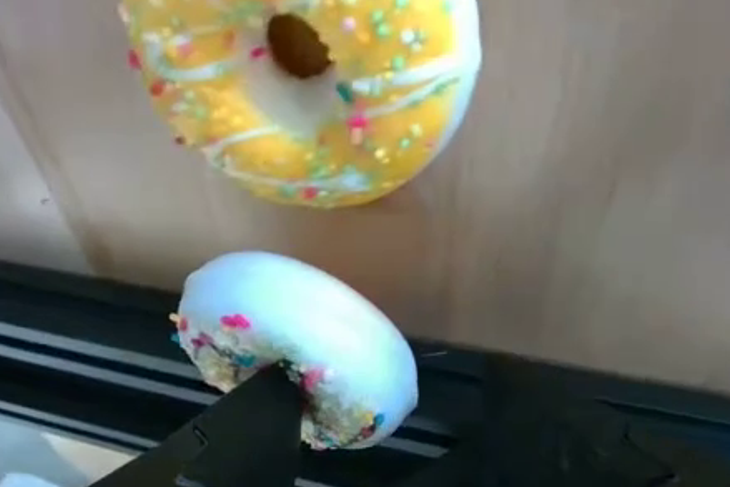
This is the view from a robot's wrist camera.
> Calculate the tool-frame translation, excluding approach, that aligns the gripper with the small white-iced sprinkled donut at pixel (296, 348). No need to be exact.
left by 20 mm, up by 12 mm
